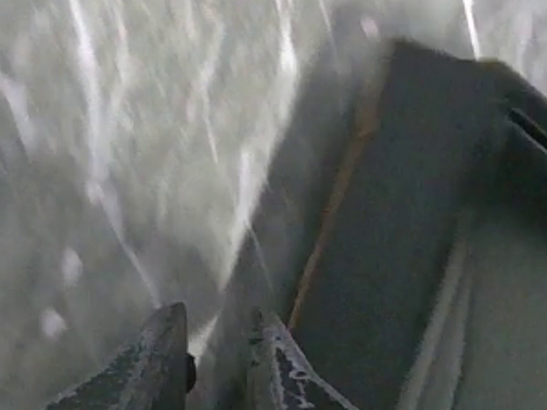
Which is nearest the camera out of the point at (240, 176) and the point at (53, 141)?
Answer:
the point at (53, 141)
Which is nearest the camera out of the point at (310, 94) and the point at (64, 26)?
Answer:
the point at (64, 26)
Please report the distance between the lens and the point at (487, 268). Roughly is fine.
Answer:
about 0.17 metres
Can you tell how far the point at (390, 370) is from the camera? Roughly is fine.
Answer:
about 0.15 metres
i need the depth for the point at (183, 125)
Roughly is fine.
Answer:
about 0.15 metres
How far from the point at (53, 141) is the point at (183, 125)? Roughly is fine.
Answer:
about 0.03 metres
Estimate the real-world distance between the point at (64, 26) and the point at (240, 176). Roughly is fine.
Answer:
about 0.05 metres
